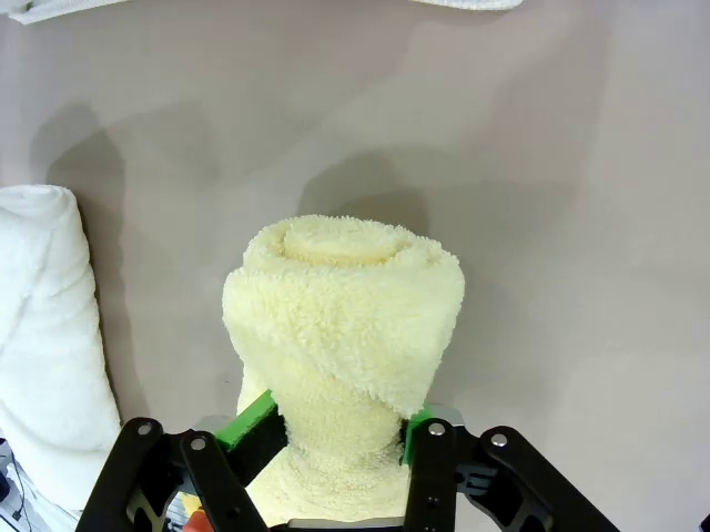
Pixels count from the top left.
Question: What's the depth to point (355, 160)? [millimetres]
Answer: 147 mm.

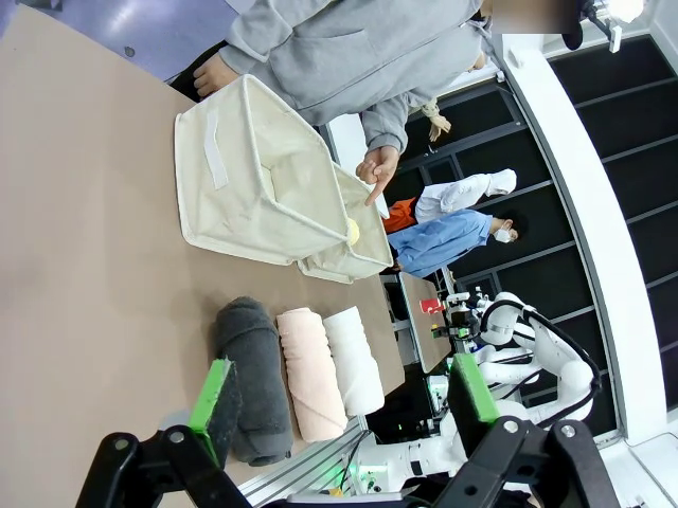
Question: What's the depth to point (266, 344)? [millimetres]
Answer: 455 mm.

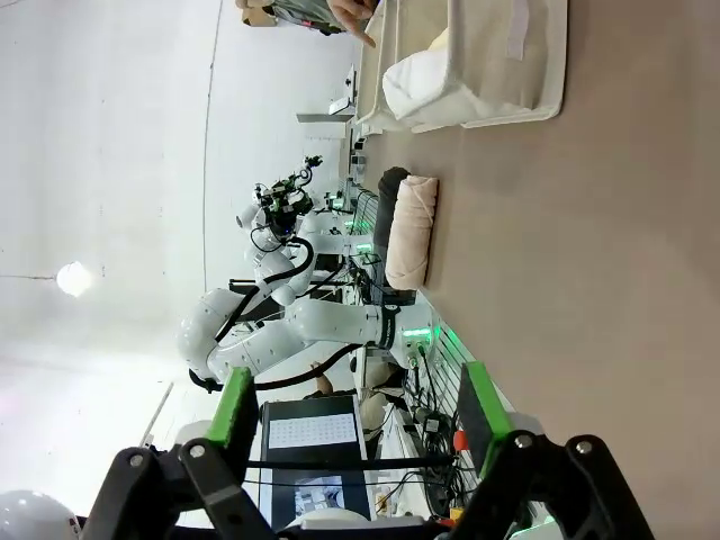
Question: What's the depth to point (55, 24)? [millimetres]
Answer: 3402 mm.

